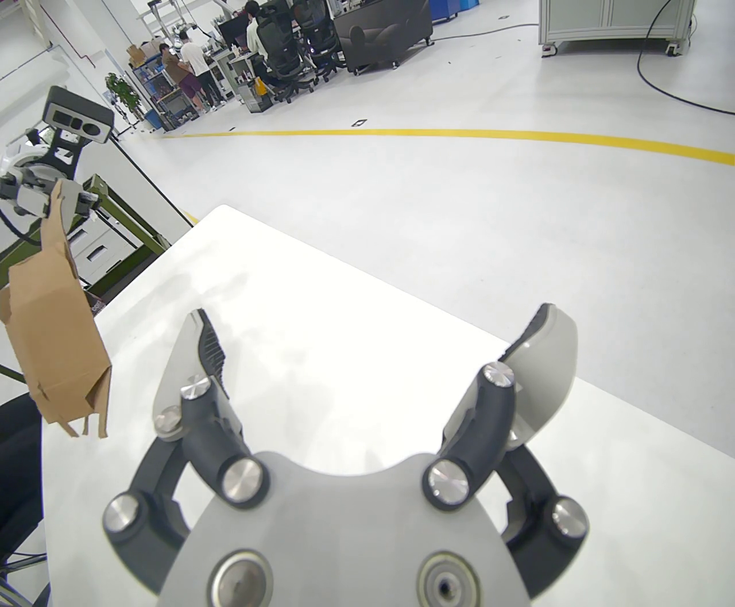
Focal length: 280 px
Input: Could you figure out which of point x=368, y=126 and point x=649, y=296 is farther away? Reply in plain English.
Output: Probably point x=368, y=126.
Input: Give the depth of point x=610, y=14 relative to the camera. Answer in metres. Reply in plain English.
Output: Around 1.46m.
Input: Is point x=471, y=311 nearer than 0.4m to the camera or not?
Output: No
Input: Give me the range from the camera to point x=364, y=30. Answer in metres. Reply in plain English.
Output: About 2.14m.
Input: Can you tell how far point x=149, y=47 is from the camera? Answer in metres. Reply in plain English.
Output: Looks like 3.06m.
